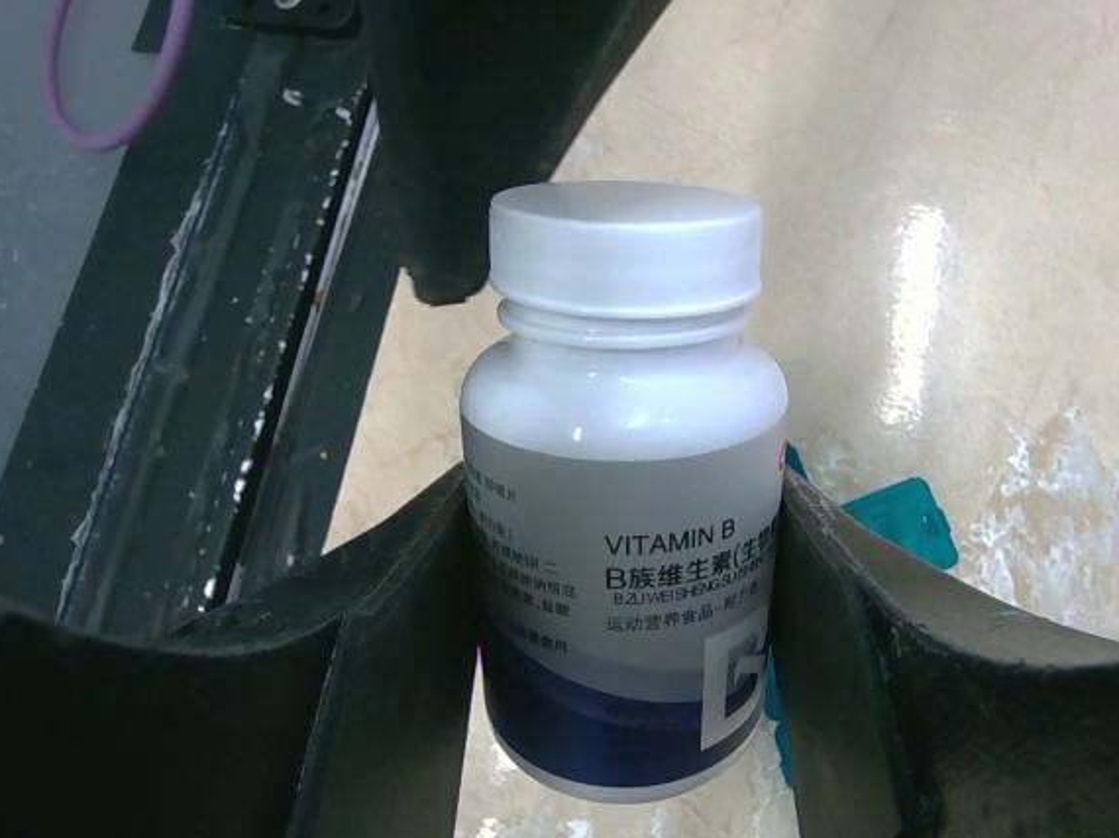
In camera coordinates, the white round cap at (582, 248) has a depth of 9.5 cm.
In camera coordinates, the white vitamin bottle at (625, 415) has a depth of 9.9 cm.
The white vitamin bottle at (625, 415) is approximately 4.5 cm in width.
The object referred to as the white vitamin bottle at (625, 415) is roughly 9.4 cm long.
